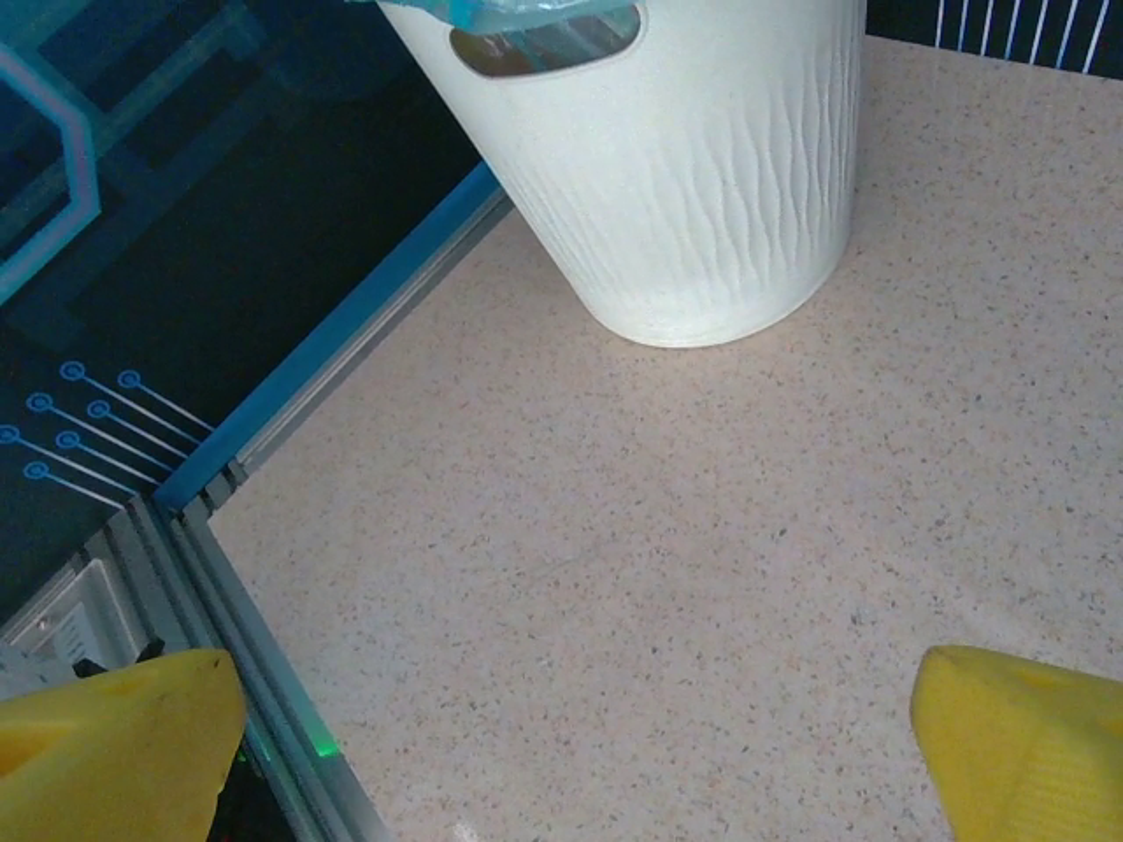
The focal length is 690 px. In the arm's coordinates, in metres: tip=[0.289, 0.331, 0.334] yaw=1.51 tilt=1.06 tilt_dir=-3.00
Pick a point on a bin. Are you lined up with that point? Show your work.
Bin: at (700, 174)
Where the gripper would land if lowered straight down: (794, 810)
Gap right in the image ≈ 0.019 m (measured in the arm's xy plane; from this camera angle, the point appears left of the landing spot)
Gap up in the image ≈ 0.279 m
Image right, in the arm's axes = (cos(yaw), sin(yaw)) = (cos(1.51), sin(1.51)) = (0.061, 0.998)
Image up, in the arm's axes = (-sin(yaw), cos(yaw)) = (-0.998, 0.061)
Move = gap right × image right + gap up × image up = 0.019 × (0.061, 0.998) + 0.279 × (-0.998, 0.061) = (-0.277, 0.036) m
New position = tip + move = (0.289, 0.331) + (-0.277, 0.036) = (0.012, 0.367) m
Distance to move = √((-0.277)² + 0.036²) = 0.279 m
Lined up (within 0.02 m)? 0.279 ≥ 0.02, so no
